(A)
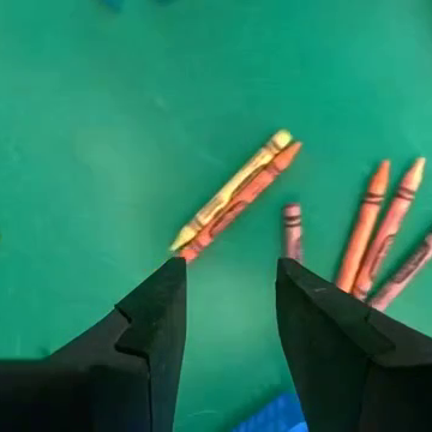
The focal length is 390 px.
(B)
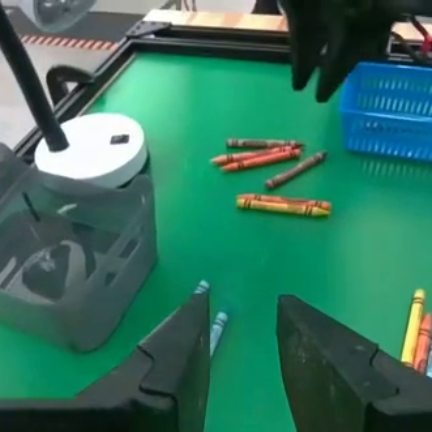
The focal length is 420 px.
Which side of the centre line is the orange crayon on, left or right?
right
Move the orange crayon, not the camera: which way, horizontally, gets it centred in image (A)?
left
